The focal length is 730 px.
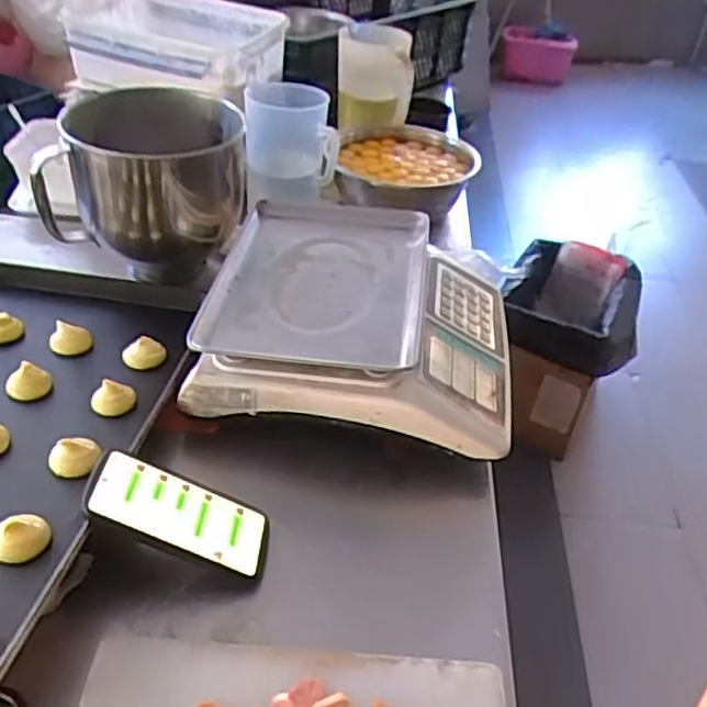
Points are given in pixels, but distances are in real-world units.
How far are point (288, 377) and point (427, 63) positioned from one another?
158.5 cm

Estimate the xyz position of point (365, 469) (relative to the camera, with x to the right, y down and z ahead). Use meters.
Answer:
(0.013, 0.127, 0.804)

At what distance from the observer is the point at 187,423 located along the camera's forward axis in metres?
0.810

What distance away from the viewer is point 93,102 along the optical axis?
3.156 feet

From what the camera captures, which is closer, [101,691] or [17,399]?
[101,691]

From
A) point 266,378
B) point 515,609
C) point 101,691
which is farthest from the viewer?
point 515,609

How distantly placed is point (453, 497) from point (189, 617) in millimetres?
309

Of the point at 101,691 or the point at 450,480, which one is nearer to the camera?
the point at 101,691

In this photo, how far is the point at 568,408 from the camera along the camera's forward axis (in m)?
2.017

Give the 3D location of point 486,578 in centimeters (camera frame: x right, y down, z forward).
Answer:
(13.1, 22.1, 72.2)

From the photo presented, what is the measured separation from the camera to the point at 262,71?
1.299 m

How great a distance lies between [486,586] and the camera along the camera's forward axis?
705 millimetres

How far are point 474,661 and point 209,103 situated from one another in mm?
791

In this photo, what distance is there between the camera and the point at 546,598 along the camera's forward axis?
6.239 feet

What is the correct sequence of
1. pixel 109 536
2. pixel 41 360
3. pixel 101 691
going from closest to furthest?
pixel 101 691 < pixel 109 536 < pixel 41 360

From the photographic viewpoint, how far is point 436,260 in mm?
997

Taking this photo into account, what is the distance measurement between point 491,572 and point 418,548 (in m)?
0.083

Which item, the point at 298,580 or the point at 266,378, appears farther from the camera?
the point at 266,378

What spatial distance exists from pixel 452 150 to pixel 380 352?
790 millimetres

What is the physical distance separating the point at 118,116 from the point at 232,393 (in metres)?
0.451

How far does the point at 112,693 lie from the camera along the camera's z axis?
0.572 meters

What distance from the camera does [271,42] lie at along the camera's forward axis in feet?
4.226

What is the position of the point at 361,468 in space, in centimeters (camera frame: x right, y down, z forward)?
(0.9, 12.6, 80.3)
